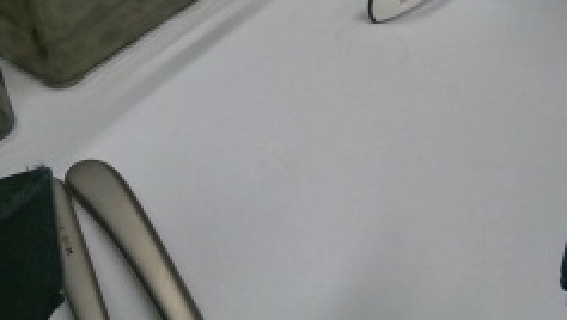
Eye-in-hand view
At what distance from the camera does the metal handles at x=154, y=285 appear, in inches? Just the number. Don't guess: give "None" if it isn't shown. 6.6
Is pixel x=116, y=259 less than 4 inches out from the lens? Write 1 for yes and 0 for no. 0
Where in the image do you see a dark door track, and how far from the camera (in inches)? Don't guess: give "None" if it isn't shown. None
